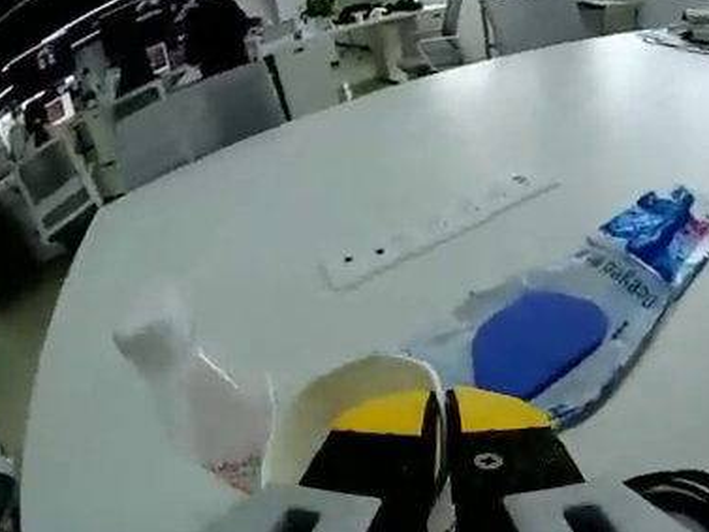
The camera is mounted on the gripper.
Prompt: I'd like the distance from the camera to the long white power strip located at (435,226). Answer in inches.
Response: Estimated at 16.4 inches.

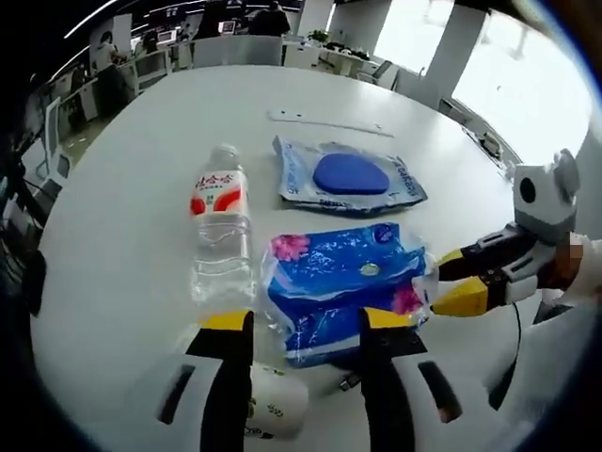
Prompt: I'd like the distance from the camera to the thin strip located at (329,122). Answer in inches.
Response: Estimated at 14.3 inches.

